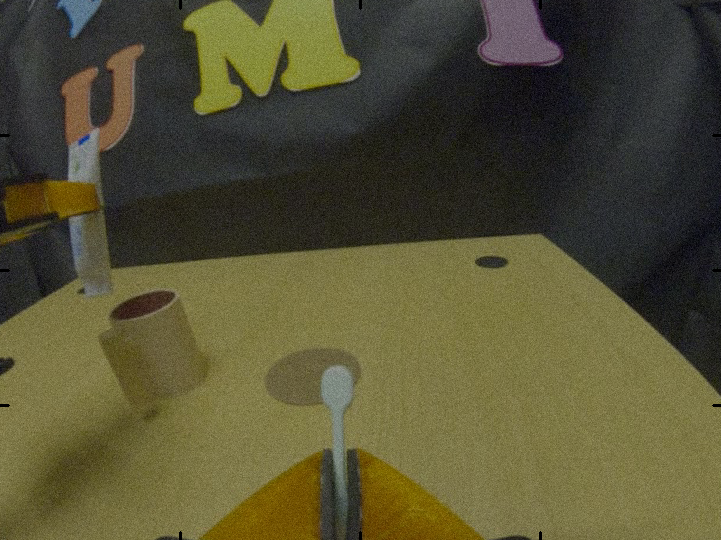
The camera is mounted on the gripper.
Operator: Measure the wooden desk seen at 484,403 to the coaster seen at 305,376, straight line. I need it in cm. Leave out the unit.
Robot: 17.2
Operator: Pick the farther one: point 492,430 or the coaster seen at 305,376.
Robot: coaster seen at 305,376
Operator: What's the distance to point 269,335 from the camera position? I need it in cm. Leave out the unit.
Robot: 44.1
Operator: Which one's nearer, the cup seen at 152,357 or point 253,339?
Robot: cup seen at 152,357
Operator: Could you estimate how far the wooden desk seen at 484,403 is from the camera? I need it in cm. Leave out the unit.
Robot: 28.3
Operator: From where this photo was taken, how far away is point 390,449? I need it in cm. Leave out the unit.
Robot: 24.9
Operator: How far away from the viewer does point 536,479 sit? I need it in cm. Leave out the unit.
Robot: 19.6
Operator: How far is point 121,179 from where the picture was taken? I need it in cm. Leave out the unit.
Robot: 78.4
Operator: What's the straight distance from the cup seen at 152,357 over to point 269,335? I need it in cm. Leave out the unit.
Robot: 15.7
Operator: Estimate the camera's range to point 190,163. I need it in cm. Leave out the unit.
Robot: 74.7
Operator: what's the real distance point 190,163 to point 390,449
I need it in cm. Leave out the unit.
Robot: 76.6
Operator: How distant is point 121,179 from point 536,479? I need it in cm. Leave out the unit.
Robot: 102.0
